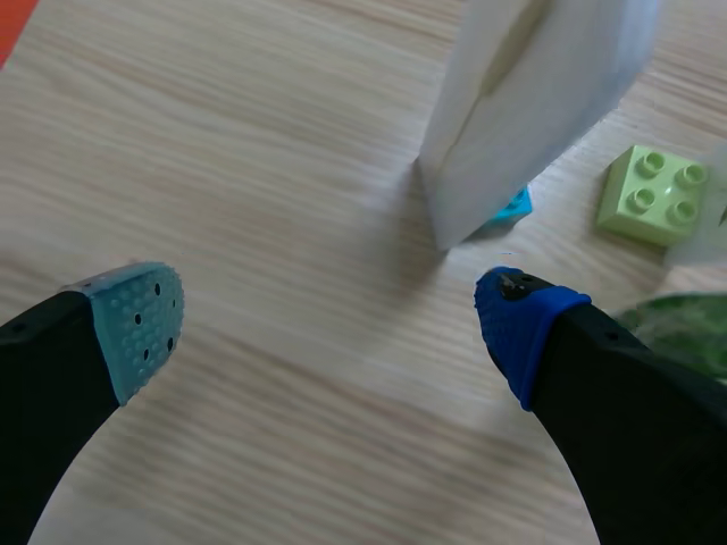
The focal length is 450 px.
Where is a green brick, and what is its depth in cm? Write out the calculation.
Pixel: (652, 193)
Endpoints: (641, 238), (664, 153)
Size in the image = sqrt((664 - 641)**2 + (238 - 153)**2) = 88 px
True size ~ 3.7 cm
Distance from the camera = focal length * true size / size in the image = 450 * 3.7 / 88 = 18.9 cm
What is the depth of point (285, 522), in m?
0.182
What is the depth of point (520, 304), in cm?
10.2
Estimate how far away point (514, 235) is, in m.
0.202
